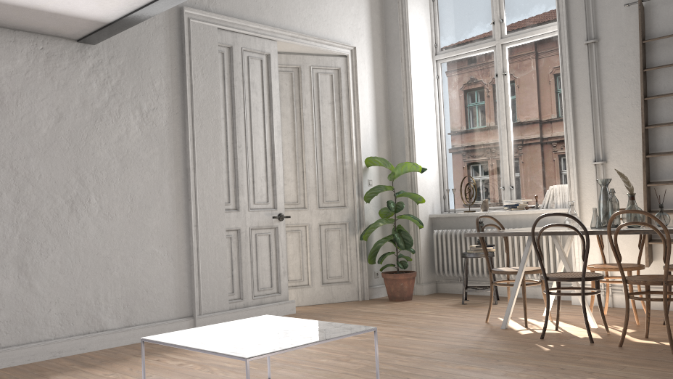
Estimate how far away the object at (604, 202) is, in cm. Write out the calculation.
Opposite edges: (604, 178), (604, 227)
True size ≈ 39.0 cm
Size in pixels = 227 - 178 = 49 px
Focal length ≈ 640 px
Distance from the camera = focal length * true size / size in pixels = 640 * 39.0 / 49 = 509.4 cm
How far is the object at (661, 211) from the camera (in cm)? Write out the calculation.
Opposite edges: (664, 191), (669, 224)
True size ≈ 24.3 cm
Size in pixels = sqrt((669 - 664)^2 + (224 - 191)^2) = 33 px
Distance from the camera = focal length * true size / size in pixels = 640 * 24.3 / 33 = 471.3 cm
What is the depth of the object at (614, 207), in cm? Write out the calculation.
Opposite edges: (611, 188), (616, 227)
True size ≈ 30.2 cm
Size in pixels = sqrt((616 - 611)^2 + (227 - 188)^2) = 39 px
Distance from the camera = focal length * true size / size in pixels = 640 * 30.2 / 39 = 495.6 cm
